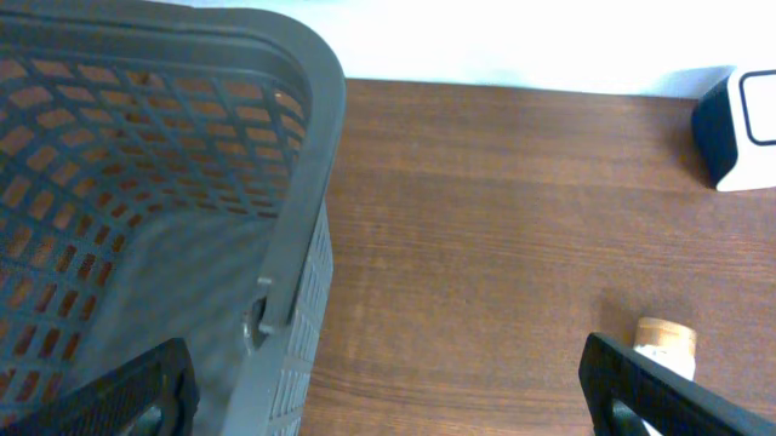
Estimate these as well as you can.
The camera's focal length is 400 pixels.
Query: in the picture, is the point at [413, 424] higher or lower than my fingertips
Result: lower
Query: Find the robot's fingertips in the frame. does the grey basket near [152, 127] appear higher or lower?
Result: higher
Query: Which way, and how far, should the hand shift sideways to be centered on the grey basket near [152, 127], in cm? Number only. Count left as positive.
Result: 19.7
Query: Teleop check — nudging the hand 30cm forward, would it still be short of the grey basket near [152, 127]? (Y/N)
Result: N
